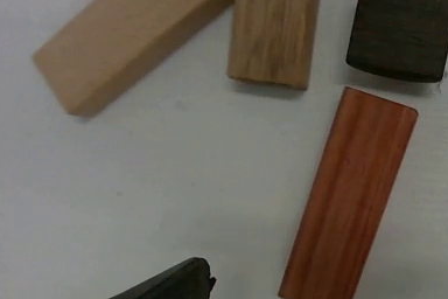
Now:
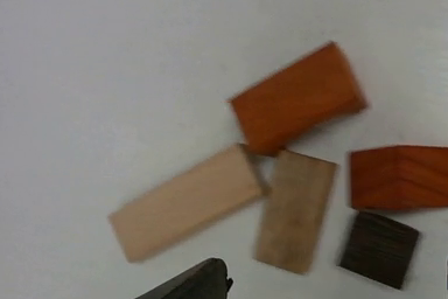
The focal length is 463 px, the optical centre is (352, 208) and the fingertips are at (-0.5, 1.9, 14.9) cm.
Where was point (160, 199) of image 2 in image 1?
[97, 19]
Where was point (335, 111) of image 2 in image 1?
out of view
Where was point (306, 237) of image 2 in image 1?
[296, 33]
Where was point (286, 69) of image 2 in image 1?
out of view
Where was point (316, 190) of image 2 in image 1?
out of view
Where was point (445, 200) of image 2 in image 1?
out of view
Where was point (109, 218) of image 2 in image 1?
[33, 60]
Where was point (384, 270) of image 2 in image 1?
[410, 59]
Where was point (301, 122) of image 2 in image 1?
out of view
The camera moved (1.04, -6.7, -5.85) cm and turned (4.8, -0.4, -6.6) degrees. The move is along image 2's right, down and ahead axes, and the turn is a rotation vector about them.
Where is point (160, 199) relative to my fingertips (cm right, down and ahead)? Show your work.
Match in image 1: (97, 19)
Lens distortion: small
Without the rotation = (97, 19) rotated by (-4.8, 0.4, 6.6) degrees = (130, 37)
Parallax in y = 37 - 199 = -162 px
Pixels from centre = 37 - 208 = -171 px
Depth = (focal length · move down - pixels from centre · move ahead) / parallax = (463 · (-6.7) - (-171) · (-5.85)) / (-162) = (-3102.1 - 1000.35) / (-162) = -4102.45 / (-162) = 25.3 cm
Right of the camera = (x - centre x) · depth / focal length = (160 - 352) · 25.3 / 463 = -10.5 cm
Down from the camera = (y - centre y) · depth / focal length = (199 - 208) · 25.3 / 463 = -0.5 cm
From the fingertips = (right, down, depth) - fingertips = (-10.5, -0.5, 25.3) - (-0.5, 1.9, 14.9) = (-10.0, -2.4, 10.4) cm
Between the fingers? no
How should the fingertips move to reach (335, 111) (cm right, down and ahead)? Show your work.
Match in image 1: out of view, so can't triangulate
Depth ≈ 21.6 cm
Right of the camera = (x - centre x) · depth / focal length = (335 - 352) · 21.6 / 463 = -0.8 cm
Down from the camera = (y - centre y) · depth / focal length = (111 - 208) · 21.6 / 463 = -4.5 cm
From the fingertips = (right, down, depth) - fingertips = (-0.8, -4.5, 21.6) - (-0.5, 1.9, 14.9) = (-0.3, -6.4, 6.7) cm
Between the fingers? no
